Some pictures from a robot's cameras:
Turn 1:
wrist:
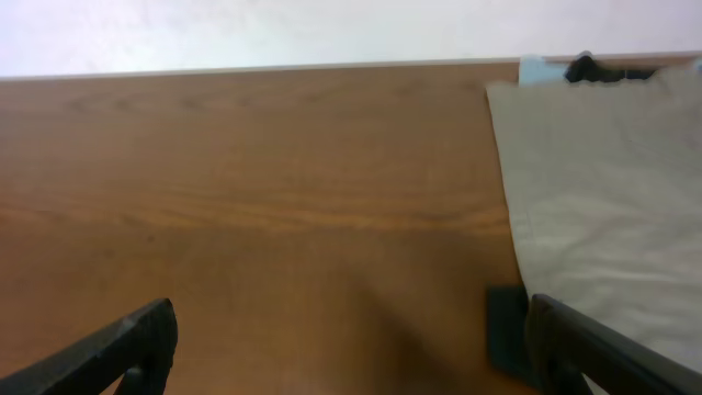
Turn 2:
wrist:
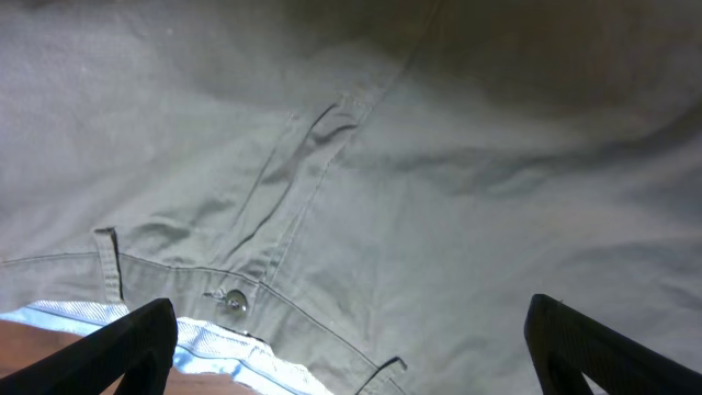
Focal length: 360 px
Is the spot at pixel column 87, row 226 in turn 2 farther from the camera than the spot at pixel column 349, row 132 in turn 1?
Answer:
No.
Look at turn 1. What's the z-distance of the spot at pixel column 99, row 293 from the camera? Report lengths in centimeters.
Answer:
30.4 centimetres.
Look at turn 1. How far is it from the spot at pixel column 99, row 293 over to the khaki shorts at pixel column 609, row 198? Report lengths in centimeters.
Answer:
46.0 centimetres.
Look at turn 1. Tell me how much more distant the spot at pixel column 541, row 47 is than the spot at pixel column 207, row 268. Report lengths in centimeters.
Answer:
21.0 centimetres.
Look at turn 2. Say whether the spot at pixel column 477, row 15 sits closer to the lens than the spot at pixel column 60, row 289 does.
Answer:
Yes.
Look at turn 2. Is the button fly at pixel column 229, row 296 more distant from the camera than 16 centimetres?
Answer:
Yes.
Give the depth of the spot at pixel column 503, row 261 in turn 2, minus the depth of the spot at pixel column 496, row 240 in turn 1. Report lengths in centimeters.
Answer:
-7.8 centimetres.
